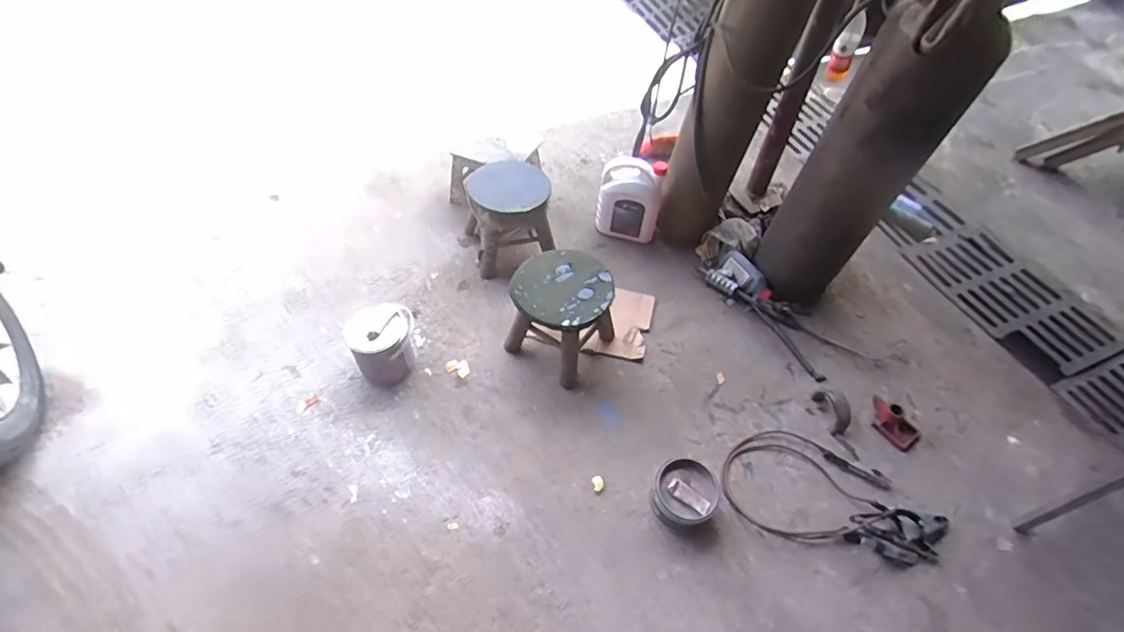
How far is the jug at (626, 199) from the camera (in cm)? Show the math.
Edge pixels: (636, 157), (622, 239)
True size ≈ 27.8 cm
Size in pixels = √((636 - 622)² + (239 - 157)²) = 83 px
Focal length ≈ 550 px
Depth = focal length × true size / size in pixels = 550 × 27.8 / 83 = 184.2 cm
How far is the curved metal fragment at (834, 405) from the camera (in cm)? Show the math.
Edge pixels: (818, 388), (844, 434)
True size ≈ 14.1 cm
Size in pixels = √((844 - 818)² + (434 - 388)²) = 53 px
Depth = focal length × true size / size in pixels = 550 × 14.1 / 53 = 146.3 cm
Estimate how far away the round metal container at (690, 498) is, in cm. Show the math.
Edge pixels: (684, 458), (684, 529)
True size ≈ 17.3 cm
Size in pixels = 529 - 458 = 71 px
Depth = focal length × true size / size in pixels = 550 × 17.3 / 71 = 134.0 cm
